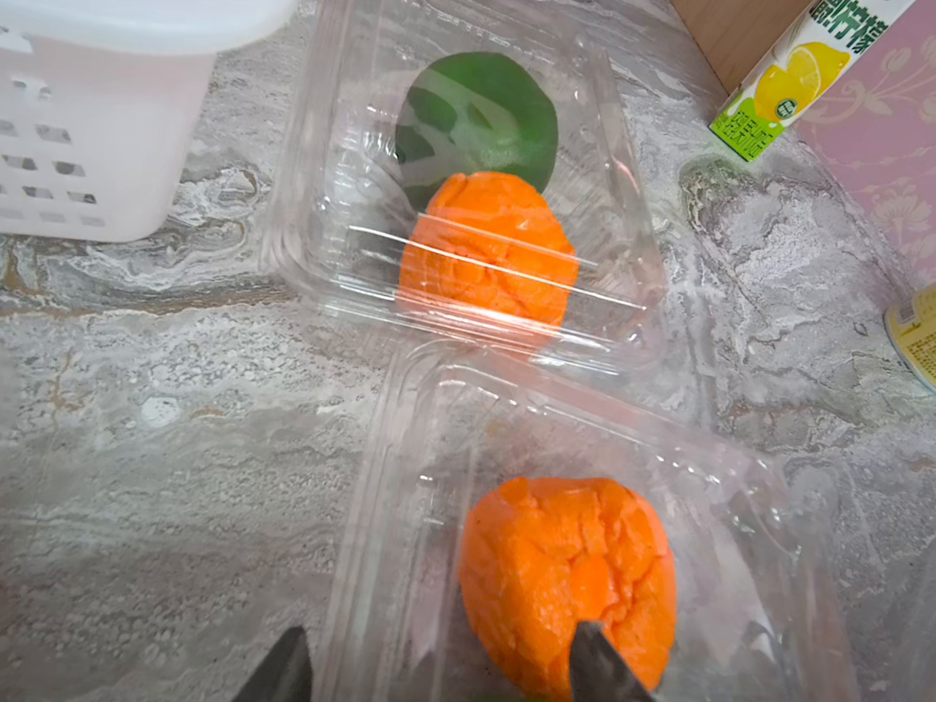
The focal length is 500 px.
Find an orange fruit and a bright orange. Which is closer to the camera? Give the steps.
Orange fruit: at (490, 254), depth ≈ 17.5 cm
Bright orange: at (569, 556), depth ≈ 13.4 cm
Compare the depths: 13.4 < 17.5
Closer: bright orange
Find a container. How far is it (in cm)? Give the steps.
Position in the image: (406, 11)
Endpoints: (295, 105), (641, 196)
Size in the image = √((641 − 295)² + (196 − 105)²) = 358 px
Actual size ≈ 21.4 cm
Distance = focal length × actual size / size in the image = 500 × 21.4 / 358 = 29.9 cm
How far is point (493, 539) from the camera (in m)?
0.137
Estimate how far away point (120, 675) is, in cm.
12.8
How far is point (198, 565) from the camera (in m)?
0.145
